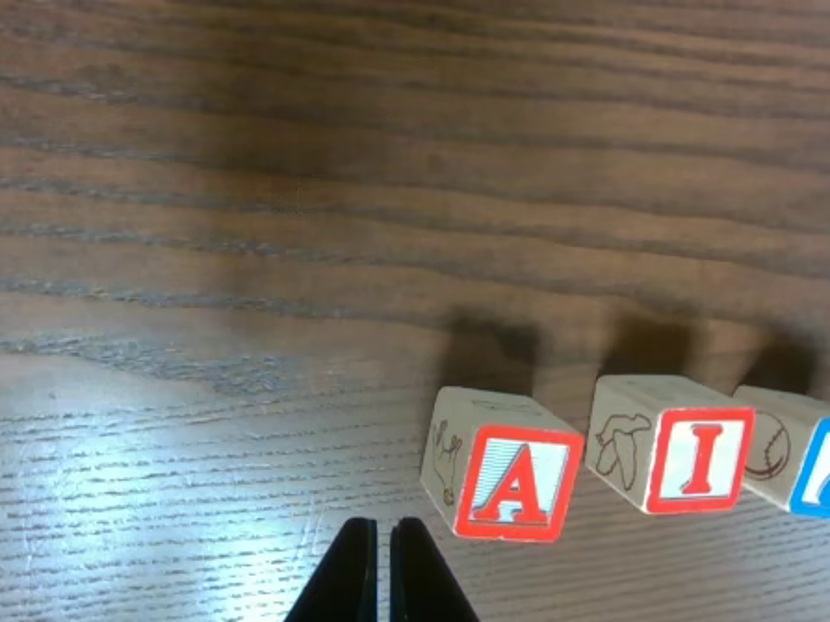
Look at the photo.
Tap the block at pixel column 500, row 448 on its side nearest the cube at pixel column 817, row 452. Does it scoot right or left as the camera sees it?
Left.
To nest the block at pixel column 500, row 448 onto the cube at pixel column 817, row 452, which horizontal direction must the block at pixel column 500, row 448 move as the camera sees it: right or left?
Right.
